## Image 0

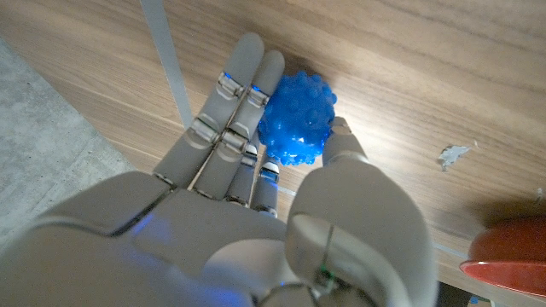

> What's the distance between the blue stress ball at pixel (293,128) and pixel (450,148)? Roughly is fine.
15 centimeters
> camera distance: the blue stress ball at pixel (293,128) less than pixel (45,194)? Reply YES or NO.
YES
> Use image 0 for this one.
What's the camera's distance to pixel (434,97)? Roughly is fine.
13 centimeters
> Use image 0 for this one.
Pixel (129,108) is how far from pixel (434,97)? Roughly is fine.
34 centimeters
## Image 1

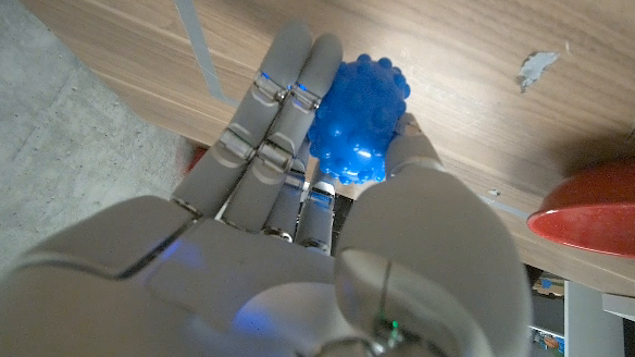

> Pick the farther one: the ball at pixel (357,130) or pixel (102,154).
Pixel (102,154)
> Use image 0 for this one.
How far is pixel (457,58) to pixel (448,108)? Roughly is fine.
4 centimeters
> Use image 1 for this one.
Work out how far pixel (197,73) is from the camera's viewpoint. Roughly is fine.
30 centimeters
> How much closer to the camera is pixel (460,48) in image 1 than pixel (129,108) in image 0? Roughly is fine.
10 centimeters
